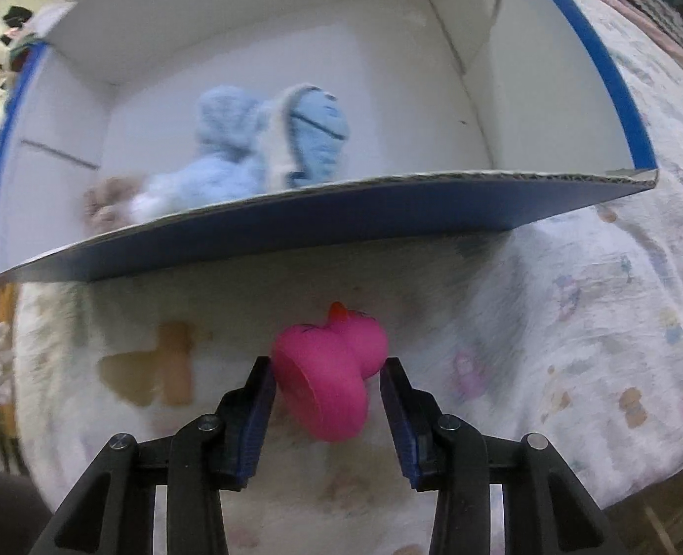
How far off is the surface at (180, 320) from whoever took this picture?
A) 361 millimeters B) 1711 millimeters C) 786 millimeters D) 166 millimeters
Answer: D) 166 millimeters
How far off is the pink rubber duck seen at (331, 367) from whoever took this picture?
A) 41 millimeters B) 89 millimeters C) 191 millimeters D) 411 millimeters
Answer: B) 89 millimeters
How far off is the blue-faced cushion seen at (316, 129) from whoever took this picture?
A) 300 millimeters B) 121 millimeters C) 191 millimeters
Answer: B) 121 millimeters
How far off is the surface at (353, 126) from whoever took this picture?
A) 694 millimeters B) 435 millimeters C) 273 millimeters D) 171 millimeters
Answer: D) 171 millimeters
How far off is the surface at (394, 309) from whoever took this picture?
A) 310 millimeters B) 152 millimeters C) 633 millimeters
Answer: B) 152 millimeters
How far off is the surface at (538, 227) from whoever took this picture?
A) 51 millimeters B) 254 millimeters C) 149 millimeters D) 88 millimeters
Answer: C) 149 millimeters
